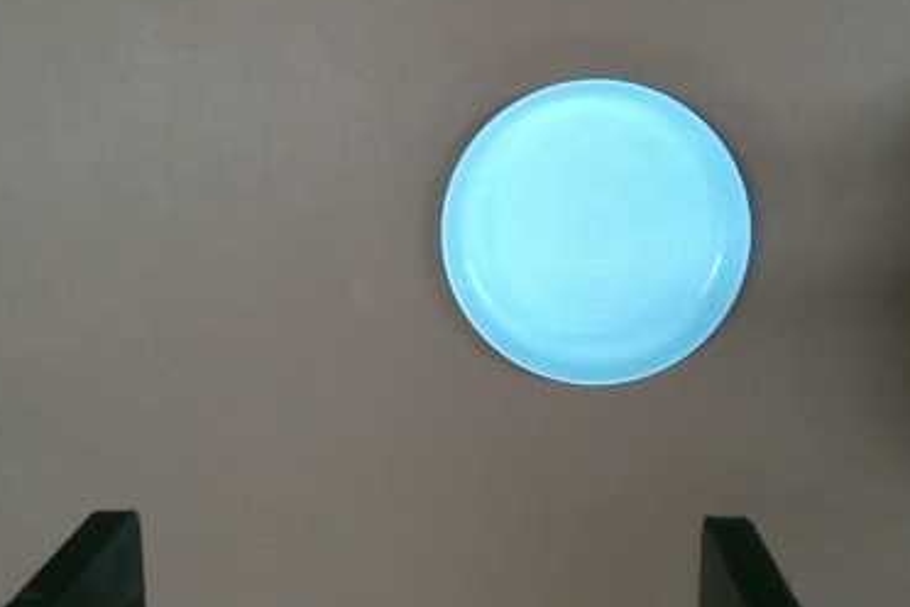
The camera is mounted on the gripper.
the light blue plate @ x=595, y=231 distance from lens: 58.8 cm.
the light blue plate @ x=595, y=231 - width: 18.7 cm.
